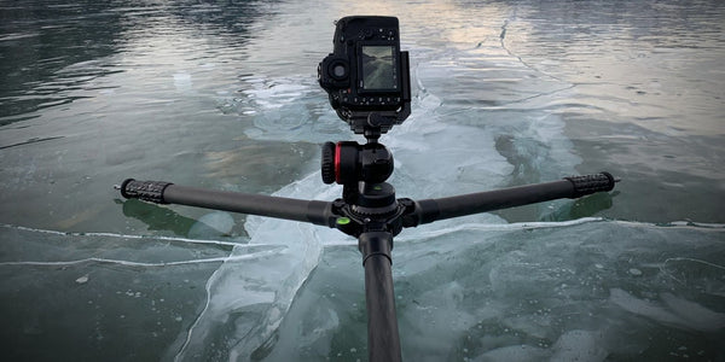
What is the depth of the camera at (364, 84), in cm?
65.5
